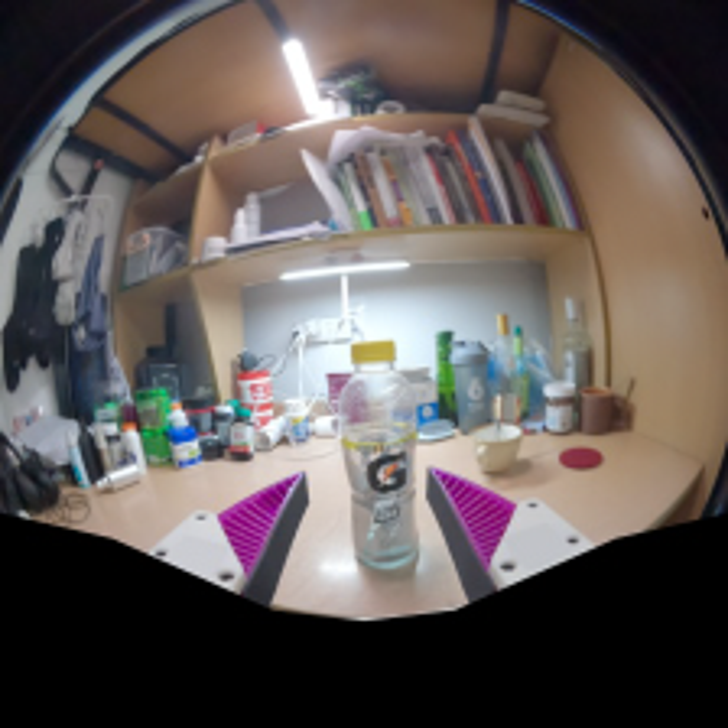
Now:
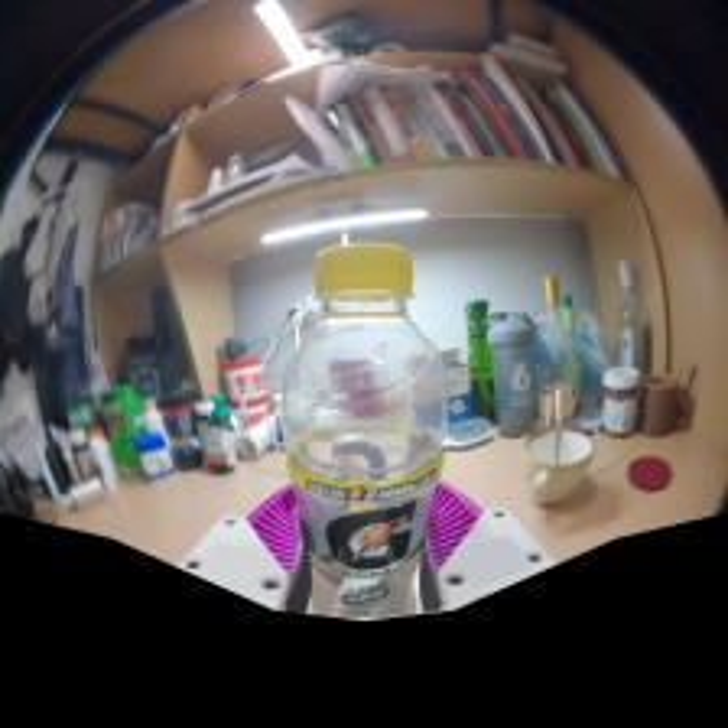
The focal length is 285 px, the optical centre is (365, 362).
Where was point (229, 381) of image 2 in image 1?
[242, 389]
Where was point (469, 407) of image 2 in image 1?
[437, 412]
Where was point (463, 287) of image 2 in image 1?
[435, 318]
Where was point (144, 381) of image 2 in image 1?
[165, 385]
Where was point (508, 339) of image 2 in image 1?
[466, 361]
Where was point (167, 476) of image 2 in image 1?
[195, 462]
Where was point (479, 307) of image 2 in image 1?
[445, 336]
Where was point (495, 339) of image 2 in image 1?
[456, 361]
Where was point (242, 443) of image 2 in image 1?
[258, 437]
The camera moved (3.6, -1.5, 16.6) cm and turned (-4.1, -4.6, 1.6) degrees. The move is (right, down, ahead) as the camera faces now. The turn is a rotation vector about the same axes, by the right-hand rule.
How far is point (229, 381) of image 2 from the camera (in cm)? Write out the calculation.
In image 1: (242, 389)
Lens distortion: too large to triangulate
Estimated depth ≈ 62.0 cm
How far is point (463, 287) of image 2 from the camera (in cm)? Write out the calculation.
In image 1: (435, 318)
Lens distortion: small
With the camera's turn undone = (435, 318) rotated by (4.1, 4.6, -1.6) degrees = (459, 293)
Parallax in y = 293 - 287 = 6 px, too small to triangulate
Estimated depth ≈ 72.3 cm
